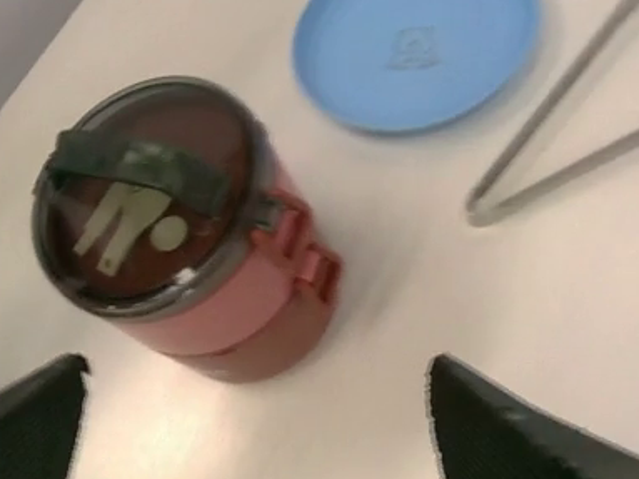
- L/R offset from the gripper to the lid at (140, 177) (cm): 5.7 left
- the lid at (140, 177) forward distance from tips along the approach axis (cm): 15.9
